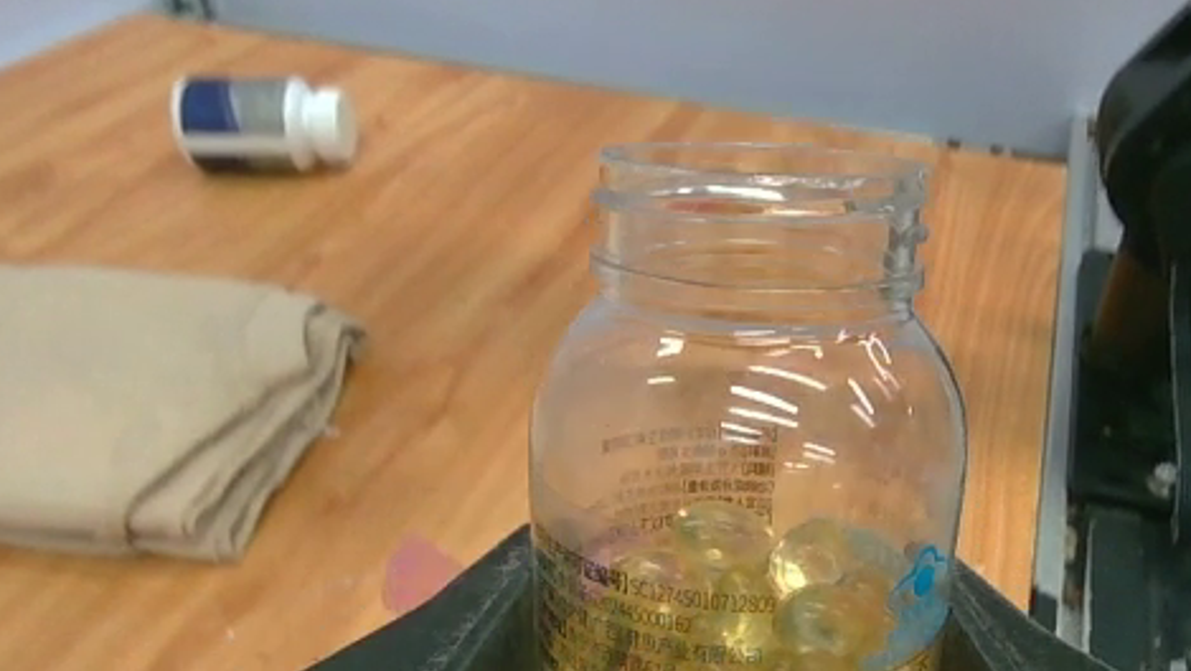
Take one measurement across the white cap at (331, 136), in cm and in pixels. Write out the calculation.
True size ≈ 3.9 cm
Edges: (322, 91), (337, 163)
Size in pixels = √((337 − 322)² + (163 − 91)²) = 74 px
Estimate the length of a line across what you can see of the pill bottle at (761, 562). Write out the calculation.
True size ≈ 4.7 cm
Edges: (537, 562), (951, 562)
Size in pixels = 951 − 537 = 414 px
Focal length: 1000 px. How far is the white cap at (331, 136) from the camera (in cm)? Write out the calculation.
Distance from the camera = focal length × true size ÷ size in pixels = 1000 × 3.9 ÷ 74 = 52.7 cm
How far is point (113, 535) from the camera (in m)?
0.33
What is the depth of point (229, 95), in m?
0.54
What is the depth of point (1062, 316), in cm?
49.9
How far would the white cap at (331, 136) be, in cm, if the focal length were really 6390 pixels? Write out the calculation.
Distance from the camera = focal length × true size ÷ size in pixels = 6390 × 3.9 ÷ 74 = 336.8 cm
